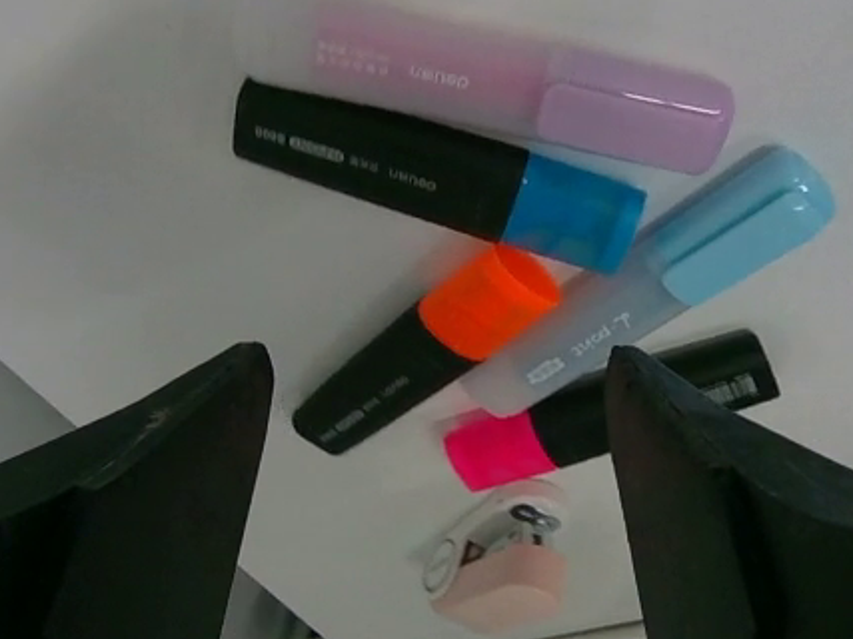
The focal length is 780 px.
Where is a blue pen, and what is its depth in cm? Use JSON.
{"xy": [772, 204], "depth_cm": 18.7}
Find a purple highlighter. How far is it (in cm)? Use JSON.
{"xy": [386, 56], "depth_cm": 18.0}
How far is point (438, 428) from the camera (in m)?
0.27
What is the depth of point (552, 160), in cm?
19.4
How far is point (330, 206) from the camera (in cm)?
22.0
